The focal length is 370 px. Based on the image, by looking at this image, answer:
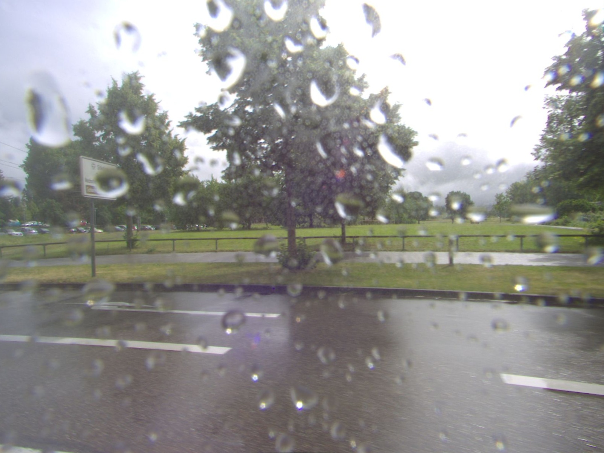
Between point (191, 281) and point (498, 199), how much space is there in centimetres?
7628

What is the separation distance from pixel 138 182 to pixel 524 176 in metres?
19.1

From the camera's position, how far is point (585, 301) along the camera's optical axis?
6882 mm

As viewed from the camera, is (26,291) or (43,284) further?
(43,284)

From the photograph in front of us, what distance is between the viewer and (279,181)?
4718 centimetres

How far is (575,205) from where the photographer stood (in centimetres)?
5736

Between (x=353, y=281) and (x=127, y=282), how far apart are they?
5894 millimetres

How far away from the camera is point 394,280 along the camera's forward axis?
31.5ft

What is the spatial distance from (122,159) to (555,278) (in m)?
20.5

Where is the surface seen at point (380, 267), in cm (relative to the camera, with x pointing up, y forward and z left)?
(-125, 1199, -253)

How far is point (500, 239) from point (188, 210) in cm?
4439

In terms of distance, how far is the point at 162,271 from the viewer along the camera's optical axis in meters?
11.8

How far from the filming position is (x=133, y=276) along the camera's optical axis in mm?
10551

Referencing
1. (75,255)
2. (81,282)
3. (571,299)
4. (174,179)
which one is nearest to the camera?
(571,299)

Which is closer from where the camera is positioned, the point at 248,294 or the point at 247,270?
the point at 248,294

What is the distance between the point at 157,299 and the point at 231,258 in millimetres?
7842

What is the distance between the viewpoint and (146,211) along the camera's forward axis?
22799mm

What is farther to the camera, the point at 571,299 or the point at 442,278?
the point at 442,278

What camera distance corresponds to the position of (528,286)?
826cm

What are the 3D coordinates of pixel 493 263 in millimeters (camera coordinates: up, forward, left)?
(-1179, 12350, -6326)

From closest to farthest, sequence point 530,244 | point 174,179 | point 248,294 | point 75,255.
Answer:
point 248,294 → point 530,244 → point 75,255 → point 174,179

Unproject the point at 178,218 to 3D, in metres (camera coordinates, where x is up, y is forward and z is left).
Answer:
(1.23, 54.37, 18.21)

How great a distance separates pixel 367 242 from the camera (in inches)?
780
